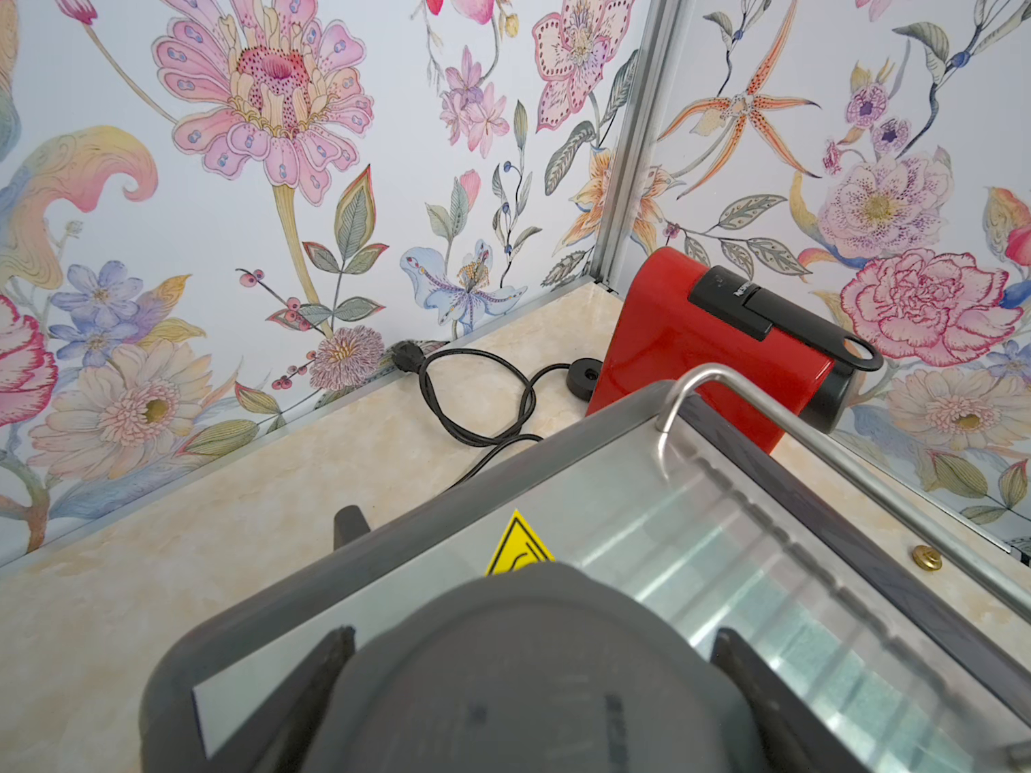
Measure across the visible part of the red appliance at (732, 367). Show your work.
Real span ≈ 20.2 cm
Edge pixels: (616, 326), (841, 406)
Span in pixels = √((841 − 616)² + (406 − 326)²) = 239 px
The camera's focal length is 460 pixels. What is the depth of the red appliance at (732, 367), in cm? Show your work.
Distance from the camera = focal length × real span / span in pixels = 460 × 20.2 / 239 = 38.9 cm
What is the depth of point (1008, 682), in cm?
12.2
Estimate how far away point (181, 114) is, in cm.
31.1
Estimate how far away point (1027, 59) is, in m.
0.409
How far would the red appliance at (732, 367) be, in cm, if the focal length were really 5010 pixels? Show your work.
Distance from the camera = focal length × real span / span in pixels = 5010 × 20.2 / 239 = 423.4 cm
